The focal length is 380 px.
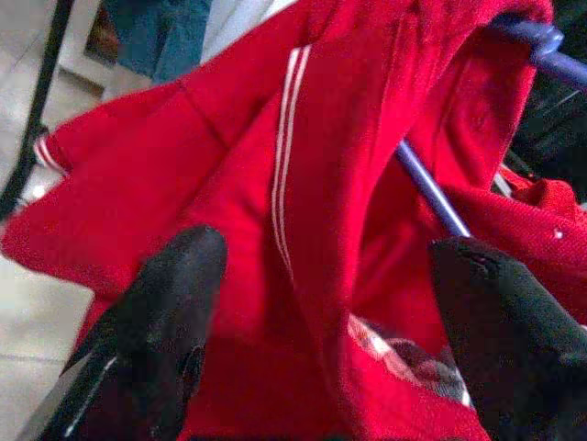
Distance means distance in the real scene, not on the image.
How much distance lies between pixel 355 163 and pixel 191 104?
79 millimetres

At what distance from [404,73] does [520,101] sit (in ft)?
0.235

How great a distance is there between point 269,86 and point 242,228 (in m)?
0.058

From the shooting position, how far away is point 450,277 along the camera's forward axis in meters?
0.091

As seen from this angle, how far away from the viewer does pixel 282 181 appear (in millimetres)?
144

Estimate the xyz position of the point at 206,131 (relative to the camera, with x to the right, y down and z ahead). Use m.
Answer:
(-0.037, -0.039, 0.158)

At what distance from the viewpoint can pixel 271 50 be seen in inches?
5.87

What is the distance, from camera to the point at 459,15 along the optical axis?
11.8 cm

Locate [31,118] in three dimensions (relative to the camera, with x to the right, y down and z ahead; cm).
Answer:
(-50.5, -20.0, 71.0)

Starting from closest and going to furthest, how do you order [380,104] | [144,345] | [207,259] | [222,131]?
[144,345], [207,259], [380,104], [222,131]

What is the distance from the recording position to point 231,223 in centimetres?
14.9

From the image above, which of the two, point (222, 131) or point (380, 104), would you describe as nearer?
point (380, 104)

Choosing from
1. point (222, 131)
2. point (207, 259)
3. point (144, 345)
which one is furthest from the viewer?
point (222, 131)

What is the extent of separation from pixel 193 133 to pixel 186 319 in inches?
4.19

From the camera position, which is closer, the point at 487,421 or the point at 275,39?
the point at 487,421

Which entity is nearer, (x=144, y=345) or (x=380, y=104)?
(x=144, y=345)

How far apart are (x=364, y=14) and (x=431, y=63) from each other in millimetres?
32

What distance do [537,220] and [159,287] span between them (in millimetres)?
147

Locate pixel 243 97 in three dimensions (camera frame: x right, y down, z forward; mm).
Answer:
(-21, -52, 154)

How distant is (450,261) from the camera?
3.57 inches

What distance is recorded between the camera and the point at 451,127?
168mm

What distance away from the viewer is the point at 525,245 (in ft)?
0.502

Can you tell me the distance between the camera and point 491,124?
16.6 centimetres
